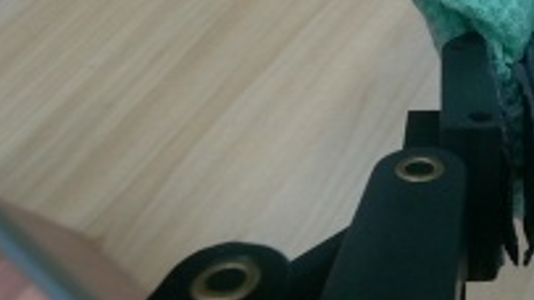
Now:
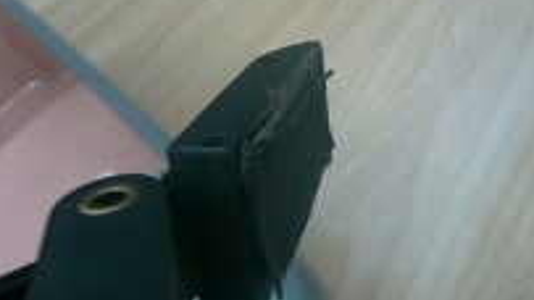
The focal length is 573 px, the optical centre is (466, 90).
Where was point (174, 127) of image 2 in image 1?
hidden
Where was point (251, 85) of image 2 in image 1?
on the gripper
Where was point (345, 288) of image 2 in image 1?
out of view
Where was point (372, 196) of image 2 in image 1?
out of view
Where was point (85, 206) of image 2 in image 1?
on the gripper
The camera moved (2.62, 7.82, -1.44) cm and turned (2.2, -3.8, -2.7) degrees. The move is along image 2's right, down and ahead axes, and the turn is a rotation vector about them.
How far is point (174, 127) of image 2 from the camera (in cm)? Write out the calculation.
Match in image 1: hidden, so can't triangulate
Estimated depth ≈ 27.0 cm
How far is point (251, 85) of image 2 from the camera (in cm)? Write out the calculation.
Match in image 1: it moves with the camera, so can't triangulate
Estimated depth ≈ 8.9 cm
